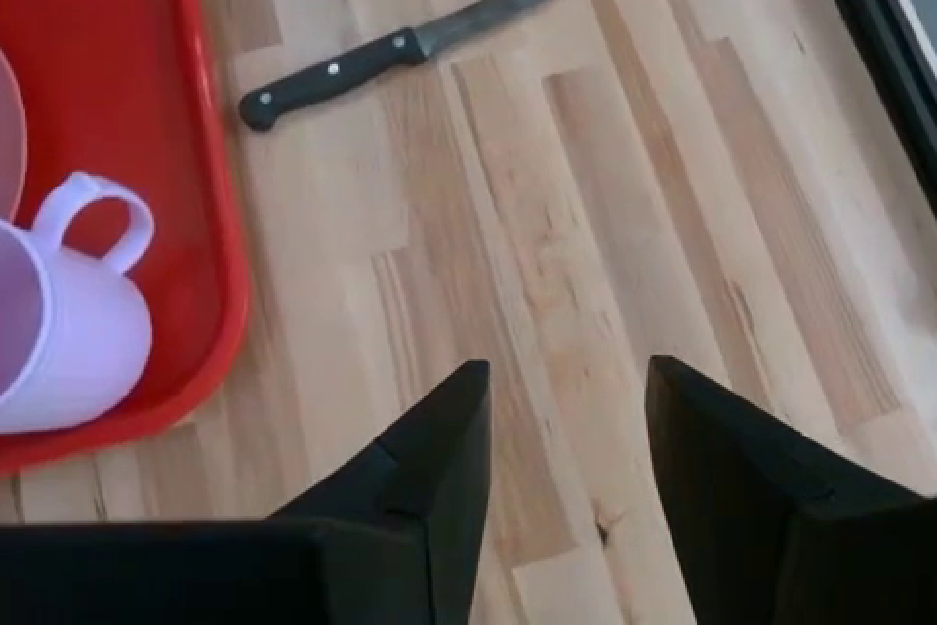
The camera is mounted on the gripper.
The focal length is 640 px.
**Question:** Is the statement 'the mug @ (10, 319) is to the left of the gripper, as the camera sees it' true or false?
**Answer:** True

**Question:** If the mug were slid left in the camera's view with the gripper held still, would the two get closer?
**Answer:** No

